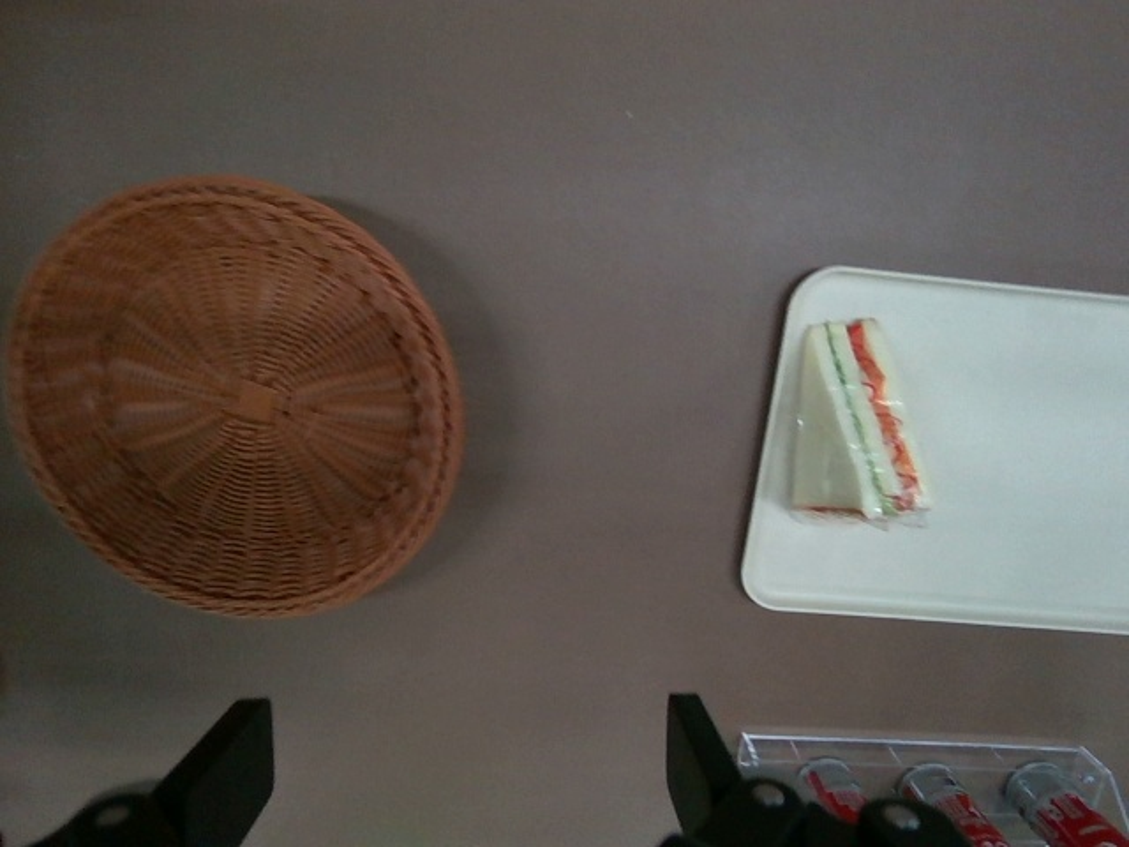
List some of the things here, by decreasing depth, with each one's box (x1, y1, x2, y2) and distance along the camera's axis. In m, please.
1. clear plastic container: [737, 732, 1129, 847], 0.595 m
2. red soda can: [1006, 762, 1129, 847], 0.581 m
3. white tray: [743, 268, 1129, 633], 0.508 m
4. brown wicker basket: [9, 176, 464, 618], 0.477 m
5. wrapped sandwich: [792, 319, 931, 521], 0.438 m

